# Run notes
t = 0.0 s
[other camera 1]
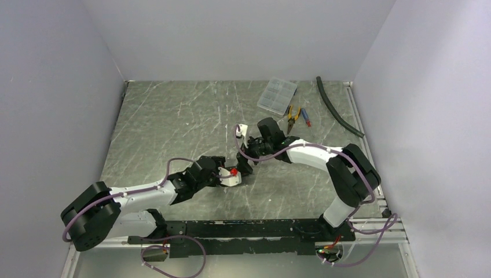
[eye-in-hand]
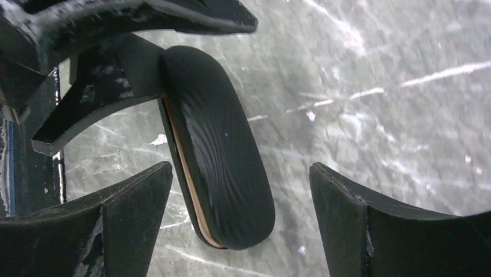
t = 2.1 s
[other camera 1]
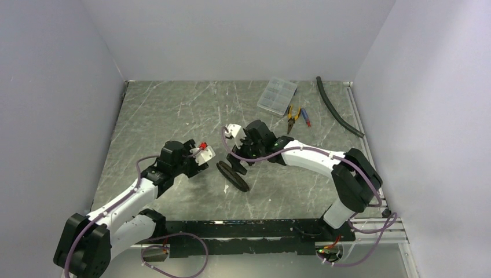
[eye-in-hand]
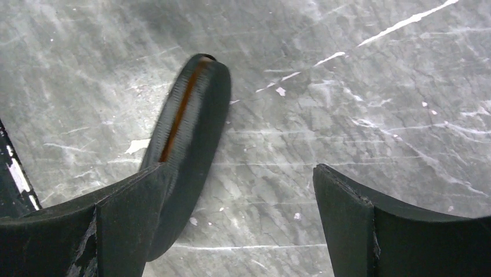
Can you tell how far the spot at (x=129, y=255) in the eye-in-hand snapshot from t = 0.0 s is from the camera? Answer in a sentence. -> From where the picture was taken, the spot at (x=129, y=255) in the eye-in-hand snapshot from t = 0.0 s is about 9.9 cm away.
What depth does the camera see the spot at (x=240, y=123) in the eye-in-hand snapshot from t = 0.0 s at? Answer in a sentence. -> Along the camera's viewing axis, the spot at (x=240, y=123) in the eye-in-hand snapshot from t = 0.0 s is 19.2 cm out.
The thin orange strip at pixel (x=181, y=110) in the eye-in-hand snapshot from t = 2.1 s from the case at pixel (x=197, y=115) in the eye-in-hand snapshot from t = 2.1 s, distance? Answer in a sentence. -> The actual distance between the thin orange strip at pixel (x=181, y=110) in the eye-in-hand snapshot from t = 2.1 s and the case at pixel (x=197, y=115) in the eye-in-hand snapshot from t = 2.1 s is close to 1.2 cm.
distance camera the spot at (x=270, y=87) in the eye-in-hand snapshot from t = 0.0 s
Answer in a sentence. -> The spot at (x=270, y=87) in the eye-in-hand snapshot from t = 0.0 s has a depth from the camera of 22.7 cm.
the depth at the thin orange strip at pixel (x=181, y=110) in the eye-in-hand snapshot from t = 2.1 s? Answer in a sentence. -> The thin orange strip at pixel (x=181, y=110) in the eye-in-hand snapshot from t = 2.1 s has a depth from the camera of 17.4 cm.
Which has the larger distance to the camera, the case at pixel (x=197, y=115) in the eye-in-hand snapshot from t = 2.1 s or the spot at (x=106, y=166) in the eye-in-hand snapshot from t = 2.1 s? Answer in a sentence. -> Between the case at pixel (x=197, y=115) in the eye-in-hand snapshot from t = 2.1 s and the spot at (x=106, y=166) in the eye-in-hand snapshot from t = 2.1 s, the object deeper in the scene is the spot at (x=106, y=166) in the eye-in-hand snapshot from t = 2.1 s.
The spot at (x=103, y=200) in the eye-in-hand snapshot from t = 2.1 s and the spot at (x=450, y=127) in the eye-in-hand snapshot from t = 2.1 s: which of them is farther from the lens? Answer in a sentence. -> Of the spot at (x=103, y=200) in the eye-in-hand snapshot from t = 2.1 s and the spot at (x=450, y=127) in the eye-in-hand snapshot from t = 2.1 s, the more remote from the camera is the spot at (x=450, y=127) in the eye-in-hand snapshot from t = 2.1 s.
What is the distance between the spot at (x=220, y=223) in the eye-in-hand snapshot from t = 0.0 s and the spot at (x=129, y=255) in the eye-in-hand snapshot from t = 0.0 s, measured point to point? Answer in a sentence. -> The spot at (x=129, y=255) in the eye-in-hand snapshot from t = 0.0 s lies at a distance from the spot at (x=220, y=223) in the eye-in-hand snapshot from t = 0.0 s of about 7.5 cm.
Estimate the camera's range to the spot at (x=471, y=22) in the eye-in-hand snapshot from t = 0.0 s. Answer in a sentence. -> The distance between the lens and the spot at (x=471, y=22) in the eye-in-hand snapshot from t = 0.0 s is 20.1 cm.
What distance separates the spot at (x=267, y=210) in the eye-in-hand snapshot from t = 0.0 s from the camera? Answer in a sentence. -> The z-distance from the camera to the spot at (x=267, y=210) in the eye-in-hand snapshot from t = 0.0 s is 18.5 cm.
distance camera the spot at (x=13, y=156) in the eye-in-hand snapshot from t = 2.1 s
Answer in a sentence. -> Measured from the camera, the spot at (x=13, y=156) in the eye-in-hand snapshot from t = 2.1 s is 24.0 cm away.
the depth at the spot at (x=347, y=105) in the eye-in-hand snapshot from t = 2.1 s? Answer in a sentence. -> The spot at (x=347, y=105) in the eye-in-hand snapshot from t = 2.1 s has a depth from the camera of 21.6 cm.
